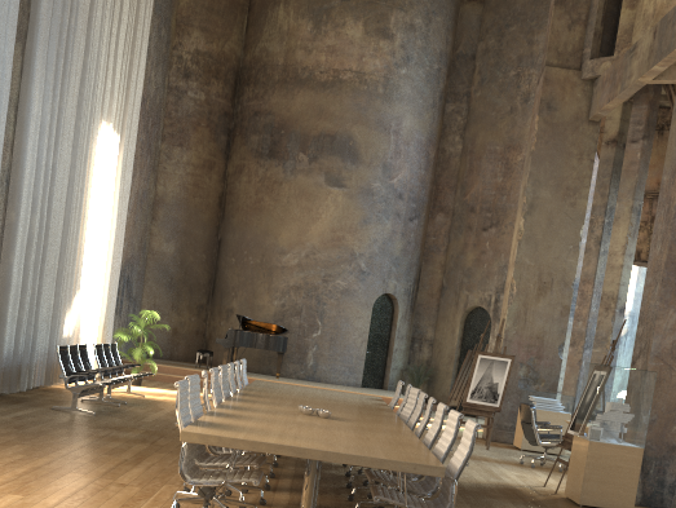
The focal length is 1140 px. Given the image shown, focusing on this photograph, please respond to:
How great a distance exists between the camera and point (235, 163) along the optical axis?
27861 mm

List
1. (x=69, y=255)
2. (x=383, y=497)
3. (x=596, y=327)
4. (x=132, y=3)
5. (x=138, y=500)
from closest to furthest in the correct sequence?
(x=383, y=497)
(x=138, y=500)
(x=69, y=255)
(x=596, y=327)
(x=132, y=3)

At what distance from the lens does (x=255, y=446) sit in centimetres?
669

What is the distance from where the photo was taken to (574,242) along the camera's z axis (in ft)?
65.7

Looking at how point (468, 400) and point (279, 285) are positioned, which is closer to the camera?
point (468, 400)

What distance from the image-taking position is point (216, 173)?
91.6 feet

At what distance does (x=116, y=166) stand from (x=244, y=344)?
538cm

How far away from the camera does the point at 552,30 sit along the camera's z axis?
2035 cm

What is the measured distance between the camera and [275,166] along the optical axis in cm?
2687

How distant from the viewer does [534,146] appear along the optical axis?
66.0 feet

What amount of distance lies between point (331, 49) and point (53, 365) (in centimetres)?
1191

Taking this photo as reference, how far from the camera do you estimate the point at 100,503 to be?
810 cm

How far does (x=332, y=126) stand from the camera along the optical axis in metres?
26.6

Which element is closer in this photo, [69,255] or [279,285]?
[69,255]

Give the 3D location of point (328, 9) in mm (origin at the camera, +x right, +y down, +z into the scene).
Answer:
(-209, -5390, 26855)

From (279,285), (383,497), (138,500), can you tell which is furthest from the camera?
(279,285)

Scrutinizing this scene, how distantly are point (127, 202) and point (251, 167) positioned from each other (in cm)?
543

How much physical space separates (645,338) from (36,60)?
8369 mm

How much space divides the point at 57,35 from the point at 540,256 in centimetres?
886

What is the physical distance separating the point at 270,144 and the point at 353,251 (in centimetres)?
313

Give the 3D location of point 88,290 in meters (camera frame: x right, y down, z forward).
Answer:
(-4.27, 0.62, 19.59)

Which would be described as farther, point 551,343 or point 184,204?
point 184,204

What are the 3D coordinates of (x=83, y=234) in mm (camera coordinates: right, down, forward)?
(-4154, -302, 18826)
